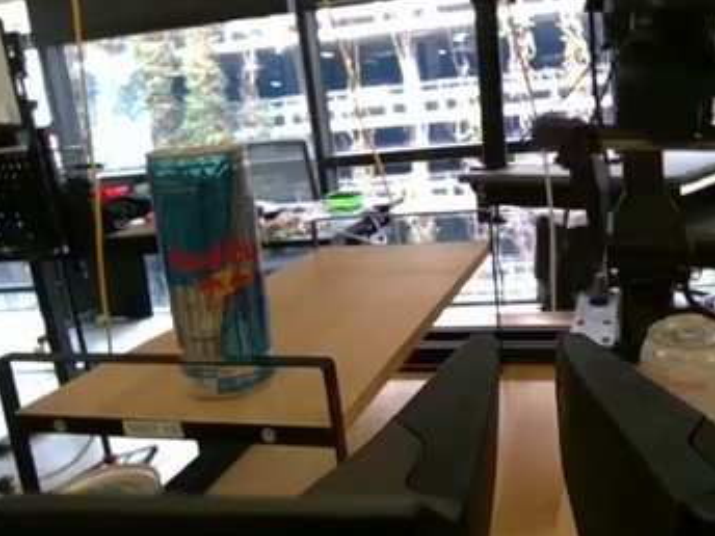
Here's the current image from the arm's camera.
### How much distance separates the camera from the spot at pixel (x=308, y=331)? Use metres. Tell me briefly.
Around 0.48 meters.

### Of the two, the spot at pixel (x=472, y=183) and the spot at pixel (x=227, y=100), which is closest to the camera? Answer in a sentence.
It looks like the spot at pixel (x=472, y=183) is nearer.

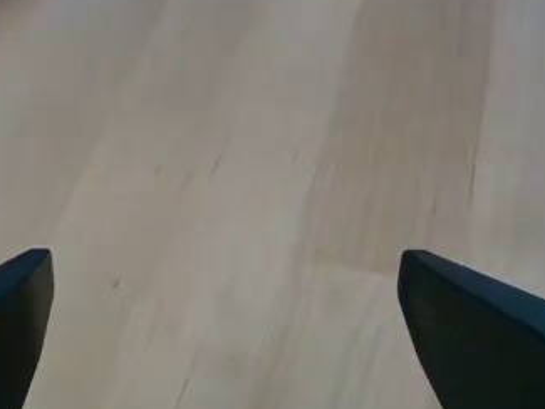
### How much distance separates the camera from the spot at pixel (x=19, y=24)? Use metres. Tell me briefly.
Around 0.28 meters.

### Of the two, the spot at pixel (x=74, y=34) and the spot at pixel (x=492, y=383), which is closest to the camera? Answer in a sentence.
It looks like the spot at pixel (x=492, y=383) is nearer.

